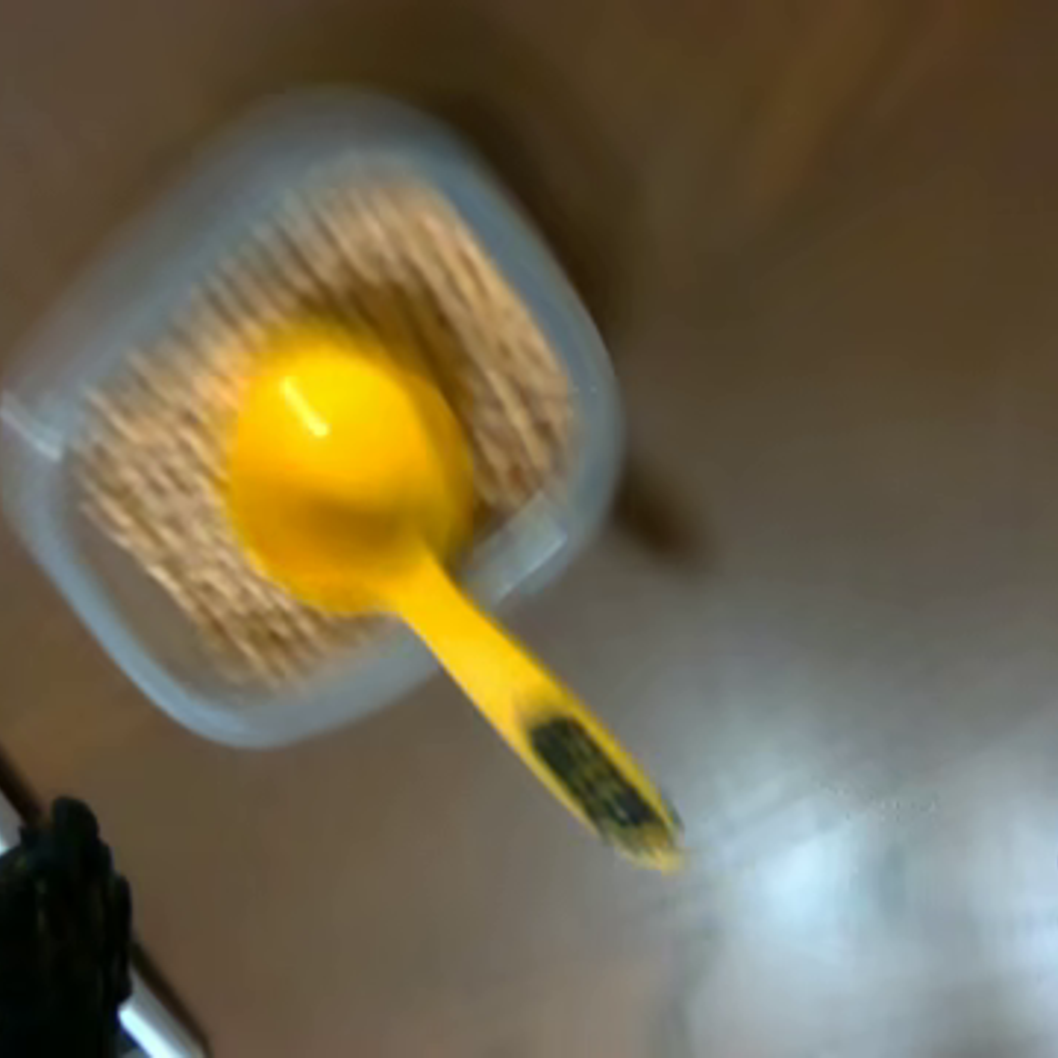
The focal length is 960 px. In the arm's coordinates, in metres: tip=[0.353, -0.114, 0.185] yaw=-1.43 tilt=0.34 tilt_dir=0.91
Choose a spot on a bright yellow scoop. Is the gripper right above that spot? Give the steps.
Bright yellow scoop: at (348, 454)
Spot straight below the gripper: (722, 519)
Error right in the image: about -0.093 m
Error up in the image: about 0.024 m
Image right, in the arm's axes = (cos(yaw), sin(yaw)) = (cos(-1.43), sin(-1.43)) = (0.140, -0.990)
Image up, in the arm's axes = (-sin(yaw), cos(yaw)) = (0.990, 0.140)
Move = error right * image right + error up * image up = -0.093 * (0.140, -0.990) + 0.024 * (0.990, 0.140) = (0.011, 0.095) m
New position = tip + move = (0.353, -0.114) + (0.011, 0.095) = (0.364, -0.019) m
Distance to move = sqrt(0.011^2 + 0.095^2) = 0.096 m
Lined up (within 0.02 m)? 0.096 >= 0.02, so no
